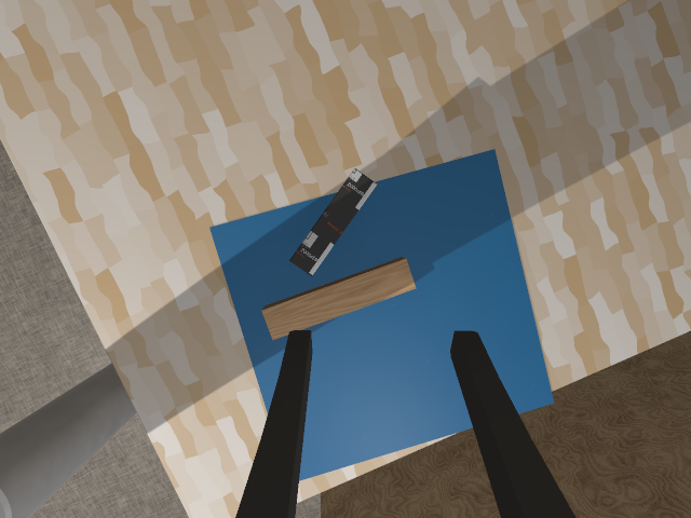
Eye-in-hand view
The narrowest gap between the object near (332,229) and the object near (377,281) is 0.023 metres.
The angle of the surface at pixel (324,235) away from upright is 90 deg.
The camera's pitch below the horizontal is 84 deg.
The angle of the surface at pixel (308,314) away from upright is 90 deg.
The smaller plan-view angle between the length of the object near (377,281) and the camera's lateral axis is 19 deg.
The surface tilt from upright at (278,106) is 90 deg.
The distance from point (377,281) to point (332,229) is 0.107 metres.
